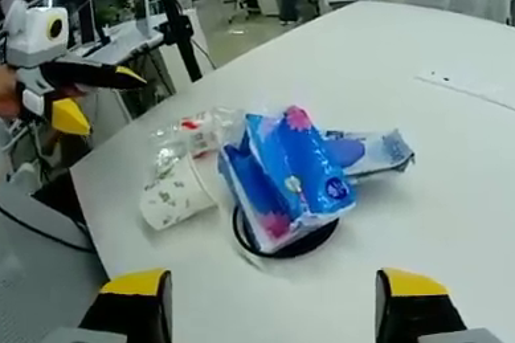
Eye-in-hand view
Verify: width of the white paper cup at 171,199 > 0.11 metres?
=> no
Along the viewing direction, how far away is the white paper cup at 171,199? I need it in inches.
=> 11.4 inches
